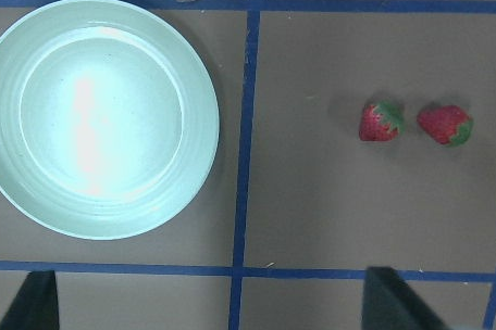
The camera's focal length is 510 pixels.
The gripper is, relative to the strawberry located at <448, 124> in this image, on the left.
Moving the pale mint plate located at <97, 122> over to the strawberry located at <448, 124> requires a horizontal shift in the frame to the right.
